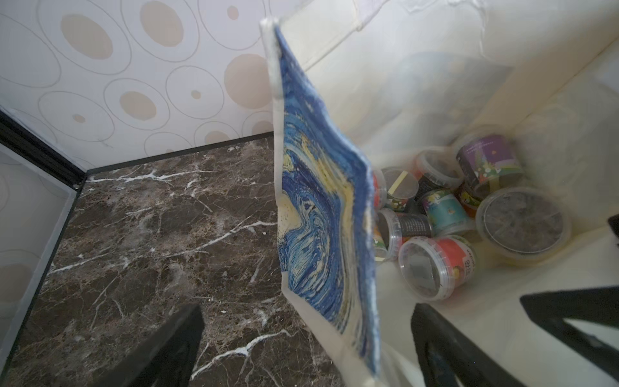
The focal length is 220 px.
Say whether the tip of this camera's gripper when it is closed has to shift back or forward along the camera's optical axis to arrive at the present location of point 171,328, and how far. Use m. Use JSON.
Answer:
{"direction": "back", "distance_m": 0.019}

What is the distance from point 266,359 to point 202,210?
253 millimetres

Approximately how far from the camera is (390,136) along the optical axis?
1.089 feet

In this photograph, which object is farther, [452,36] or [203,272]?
[203,272]

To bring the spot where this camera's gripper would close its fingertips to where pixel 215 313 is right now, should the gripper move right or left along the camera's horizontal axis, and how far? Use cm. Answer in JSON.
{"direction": "left", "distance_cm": 13.0}

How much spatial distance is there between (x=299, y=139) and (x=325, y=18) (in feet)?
0.23

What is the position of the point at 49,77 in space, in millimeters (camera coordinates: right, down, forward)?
(-425, -179, 357)

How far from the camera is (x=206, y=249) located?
1.182 ft

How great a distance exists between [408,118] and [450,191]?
0.394 ft

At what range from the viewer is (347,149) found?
3.22 inches

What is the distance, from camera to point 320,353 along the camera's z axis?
278 mm

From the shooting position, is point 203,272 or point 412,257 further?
point 203,272

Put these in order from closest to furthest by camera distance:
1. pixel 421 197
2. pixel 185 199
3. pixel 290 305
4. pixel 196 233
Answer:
pixel 290 305
pixel 421 197
pixel 196 233
pixel 185 199

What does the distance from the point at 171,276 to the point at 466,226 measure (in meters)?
0.43

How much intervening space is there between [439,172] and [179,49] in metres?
0.46

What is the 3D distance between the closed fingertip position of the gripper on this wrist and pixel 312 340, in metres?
0.23

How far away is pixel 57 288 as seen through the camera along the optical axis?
341 mm

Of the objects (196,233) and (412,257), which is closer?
(412,257)

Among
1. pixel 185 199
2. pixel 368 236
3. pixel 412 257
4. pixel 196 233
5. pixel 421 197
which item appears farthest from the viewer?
pixel 185 199

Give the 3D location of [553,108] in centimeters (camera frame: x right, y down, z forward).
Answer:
(26.4, -8.5, 23.1)

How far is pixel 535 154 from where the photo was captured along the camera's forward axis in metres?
0.26

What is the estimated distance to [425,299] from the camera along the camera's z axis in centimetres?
25.4

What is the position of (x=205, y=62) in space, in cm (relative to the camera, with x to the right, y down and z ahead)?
(-18.5, -22.3, 39.4)

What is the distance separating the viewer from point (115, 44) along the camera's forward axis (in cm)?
34.5

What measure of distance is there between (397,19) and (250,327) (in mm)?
374

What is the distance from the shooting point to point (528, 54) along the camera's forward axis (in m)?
0.21

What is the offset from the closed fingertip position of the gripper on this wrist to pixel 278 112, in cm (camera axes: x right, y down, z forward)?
(-1.9, -9.9, 4.5)
